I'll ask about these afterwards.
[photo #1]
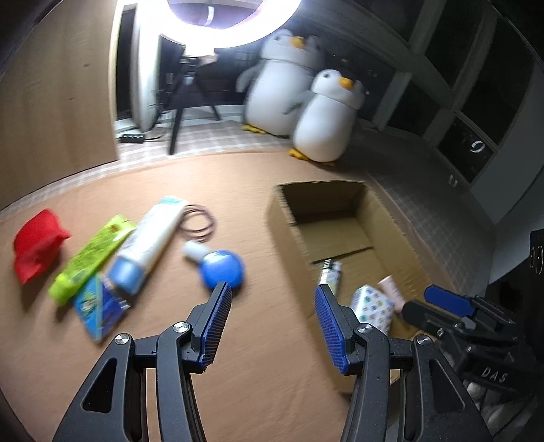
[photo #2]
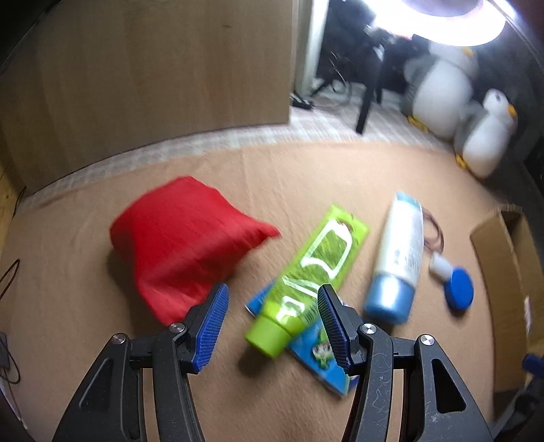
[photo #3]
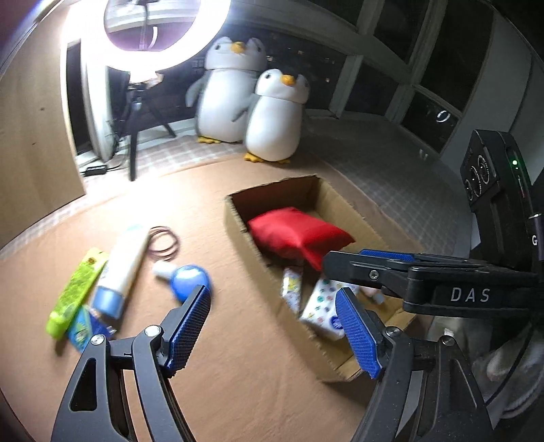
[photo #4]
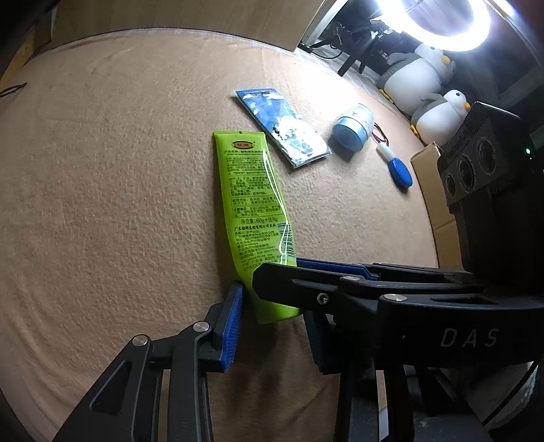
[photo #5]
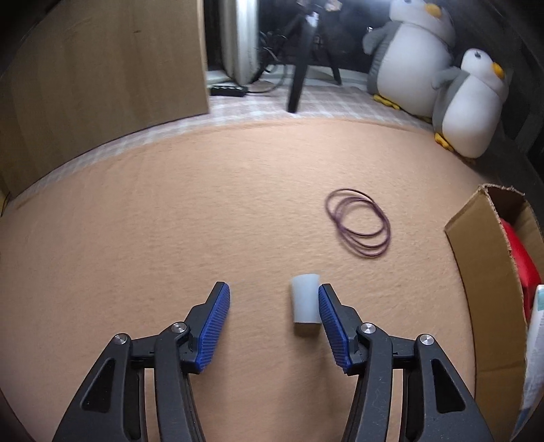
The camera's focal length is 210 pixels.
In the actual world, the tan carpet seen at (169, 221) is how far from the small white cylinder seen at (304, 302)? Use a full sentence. Going straight from the tan carpet seen at (169, 221) to the small white cylinder seen at (304, 302) covers 4.7 in.
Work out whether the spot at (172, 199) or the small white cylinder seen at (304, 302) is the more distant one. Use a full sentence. Comparing how far the spot at (172, 199) and the small white cylinder seen at (304, 302) are from the camera, the farther is the spot at (172, 199).
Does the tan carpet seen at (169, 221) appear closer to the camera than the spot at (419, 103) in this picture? yes
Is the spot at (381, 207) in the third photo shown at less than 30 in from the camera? yes
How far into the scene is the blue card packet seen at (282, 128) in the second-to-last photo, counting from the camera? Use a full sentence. The depth of the blue card packet seen at (282, 128) in the second-to-last photo is 7.6 in.
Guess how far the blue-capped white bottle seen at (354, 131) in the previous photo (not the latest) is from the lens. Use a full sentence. The distance from the camera to the blue-capped white bottle seen at (354, 131) in the previous photo (not the latest) is 8.2 in.
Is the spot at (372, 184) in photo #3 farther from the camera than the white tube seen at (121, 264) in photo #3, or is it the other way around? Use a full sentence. Between the spot at (372, 184) in photo #3 and the white tube seen at (121, 264) in photo #3, the object deeper in the scene is the spot at (372, 184) in photo #3.
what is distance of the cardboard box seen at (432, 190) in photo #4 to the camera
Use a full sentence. Relative to the camera, the cardboard box seen at (432, 190) in photo #4 sits at a depth of 10.8 in.
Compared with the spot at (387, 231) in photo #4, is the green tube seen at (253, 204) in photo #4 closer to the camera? yes
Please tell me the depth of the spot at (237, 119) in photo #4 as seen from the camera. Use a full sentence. In camera coordinates, the spot at (237, 119) in photo #4 has a depth of 7.2 in.
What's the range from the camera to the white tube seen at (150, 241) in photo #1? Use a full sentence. The camera is separated from the white tube seen at (150, 241) in photo #1 by 8.5 in.
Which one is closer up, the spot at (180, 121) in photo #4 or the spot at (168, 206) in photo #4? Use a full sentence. Between the spot at (180, 121) in photo #4 and the spot at (168, 206) in photo #4, the one more in the foreground is the spot at (168, 206) in photo #4.
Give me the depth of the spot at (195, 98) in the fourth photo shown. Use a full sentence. From the lens, the spot at (195, 98) in the fourth photo shown is about 6.8 in away.
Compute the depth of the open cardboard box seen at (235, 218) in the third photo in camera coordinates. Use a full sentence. Along the camera's viewing axis, the open cardboard box seen at (235, 218) in the third photo is 9.5 in out.
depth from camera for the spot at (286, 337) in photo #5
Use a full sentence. Along the camera's viewing axis, the spot at (286, 337) in photo #5 is 4.6 in out.
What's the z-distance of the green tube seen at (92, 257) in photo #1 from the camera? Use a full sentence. The distance from the camera to the green tube seen at (92, 257) in photo #1 is 7.4 in.
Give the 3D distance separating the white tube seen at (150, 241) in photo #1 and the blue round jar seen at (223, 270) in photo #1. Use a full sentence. A straight line from the white tube seen at (150, 241) in photo #1 to the blue round jar seen at (223, 270) in photo #1 would be 3.7 in long.
